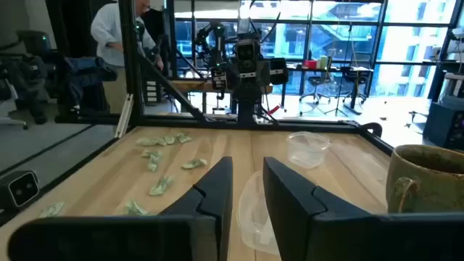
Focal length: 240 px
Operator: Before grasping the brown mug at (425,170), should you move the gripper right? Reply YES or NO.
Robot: YES.
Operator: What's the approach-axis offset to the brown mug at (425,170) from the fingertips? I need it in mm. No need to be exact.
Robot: 164 millimeters.
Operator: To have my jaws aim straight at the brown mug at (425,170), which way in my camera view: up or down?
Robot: Down.
